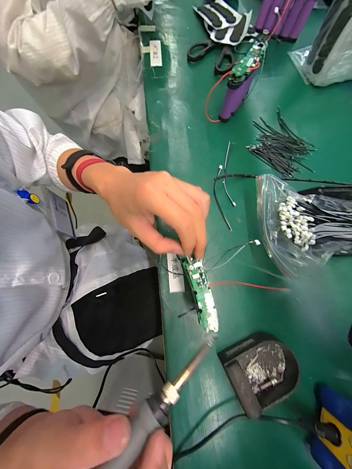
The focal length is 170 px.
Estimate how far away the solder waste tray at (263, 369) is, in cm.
25.2
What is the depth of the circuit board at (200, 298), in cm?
20.4
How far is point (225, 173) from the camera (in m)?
0.327
